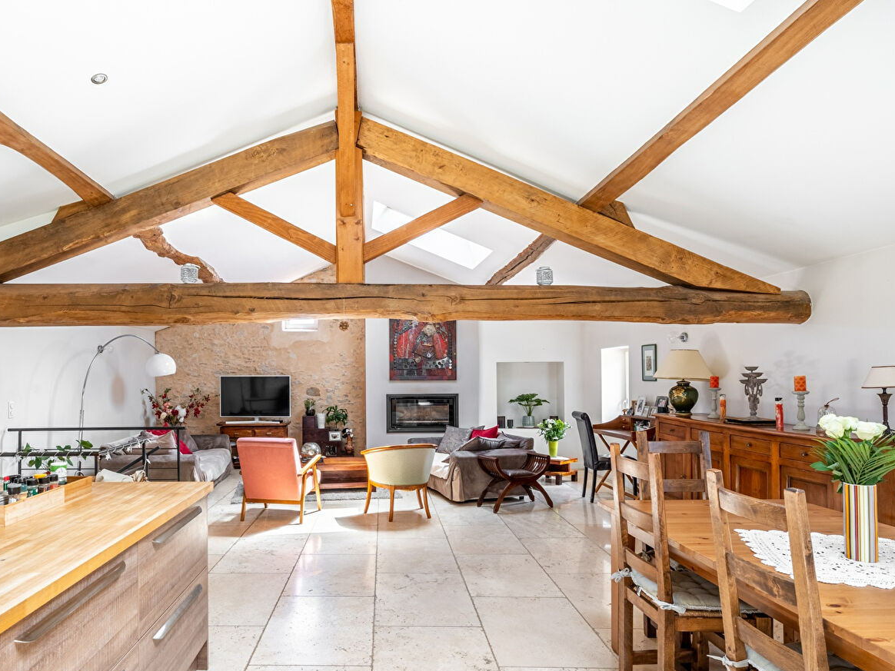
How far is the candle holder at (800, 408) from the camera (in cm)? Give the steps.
Endpoints: (801, 391), (801, 429)
True size ~ 28.0 cm
Size in the image = 429 - 391 = 38 px
Focal length ~ 590 px
Distance from the camera = focal length * true size / size in the image = 590 * 28.0 / 38 = 434.7 cm
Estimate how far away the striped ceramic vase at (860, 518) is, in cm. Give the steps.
Endpoints: (860, 484), (861, 561)
True size ~ 25.0 cm
Size in the image = sqrt((861 - 860)**2 + (561 - 484)**2) = 77 px
Distance from the camera = focal length * true size / size in the image = 590 * 25.0 / 77 = 191.6 cm
